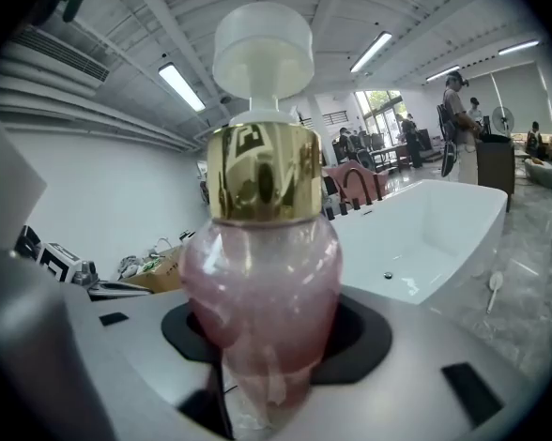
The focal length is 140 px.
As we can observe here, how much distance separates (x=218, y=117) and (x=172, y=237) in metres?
2.993

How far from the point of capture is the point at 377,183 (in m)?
0.876

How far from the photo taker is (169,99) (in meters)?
1.652

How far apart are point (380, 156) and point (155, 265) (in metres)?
5.224

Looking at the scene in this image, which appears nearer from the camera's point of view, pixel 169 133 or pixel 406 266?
pixel 406 266

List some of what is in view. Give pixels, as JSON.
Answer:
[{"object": "bottle", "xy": [259, 283]}, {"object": "tub", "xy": [447, 216]}]

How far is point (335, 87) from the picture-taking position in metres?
2.670

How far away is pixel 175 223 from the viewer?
2.605 metres

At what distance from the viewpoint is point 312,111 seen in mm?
2890

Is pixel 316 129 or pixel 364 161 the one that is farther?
pixel 316 129

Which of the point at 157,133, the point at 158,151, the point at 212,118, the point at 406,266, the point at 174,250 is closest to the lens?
the point at 406,266

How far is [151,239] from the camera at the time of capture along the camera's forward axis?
1912 mm

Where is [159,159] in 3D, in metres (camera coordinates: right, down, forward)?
(-2.618, -1.305, 2.482)

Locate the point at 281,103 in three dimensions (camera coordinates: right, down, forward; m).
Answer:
(0.118, -2.919, 2.899)

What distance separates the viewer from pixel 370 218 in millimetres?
882

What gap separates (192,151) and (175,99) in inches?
94.87

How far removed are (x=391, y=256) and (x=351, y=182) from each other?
3.304 ft

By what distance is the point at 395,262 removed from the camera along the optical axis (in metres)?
0.882
